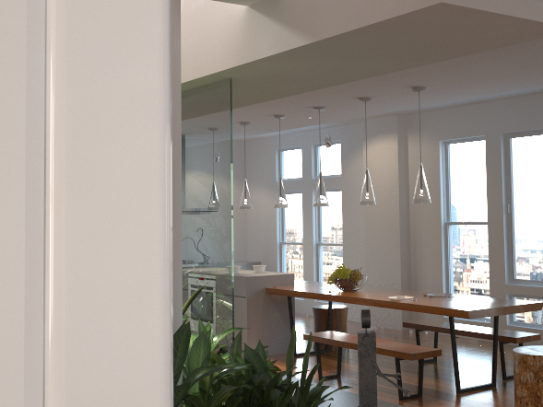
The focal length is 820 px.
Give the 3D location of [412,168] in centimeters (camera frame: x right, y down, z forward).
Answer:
(177, -43, 1019)

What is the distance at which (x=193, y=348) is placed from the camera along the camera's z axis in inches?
157

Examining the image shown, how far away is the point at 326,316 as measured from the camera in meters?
8.84

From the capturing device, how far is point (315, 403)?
13.2 feet

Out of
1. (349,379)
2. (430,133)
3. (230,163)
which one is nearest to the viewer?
(230,163)

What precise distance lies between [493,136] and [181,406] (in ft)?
20.4

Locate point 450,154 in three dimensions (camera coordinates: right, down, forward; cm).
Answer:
(217, -60, 979)

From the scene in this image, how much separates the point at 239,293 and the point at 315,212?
11.9 ft

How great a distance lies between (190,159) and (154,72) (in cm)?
508

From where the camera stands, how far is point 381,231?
10.5 meters

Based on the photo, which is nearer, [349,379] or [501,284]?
[349,379]

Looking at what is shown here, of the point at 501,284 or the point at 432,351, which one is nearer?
the point at 432,351

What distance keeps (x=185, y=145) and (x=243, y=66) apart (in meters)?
0.98

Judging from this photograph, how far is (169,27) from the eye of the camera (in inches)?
7.8

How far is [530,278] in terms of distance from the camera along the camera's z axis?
28.7 feet

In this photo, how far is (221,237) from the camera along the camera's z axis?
4.90m

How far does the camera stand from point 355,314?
11.2 metres

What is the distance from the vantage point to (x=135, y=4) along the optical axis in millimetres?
194

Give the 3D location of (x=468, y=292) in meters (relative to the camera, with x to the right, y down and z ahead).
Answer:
(2.31, 1.04, 9.51)

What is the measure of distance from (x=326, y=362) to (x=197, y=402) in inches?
179

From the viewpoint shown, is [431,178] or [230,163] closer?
[230,163]

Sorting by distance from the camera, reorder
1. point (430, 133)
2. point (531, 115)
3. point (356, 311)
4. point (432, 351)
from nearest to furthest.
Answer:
point (432, 351) → point (531, 115) → point (430, 133) → point (356, 311)

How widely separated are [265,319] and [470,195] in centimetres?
288
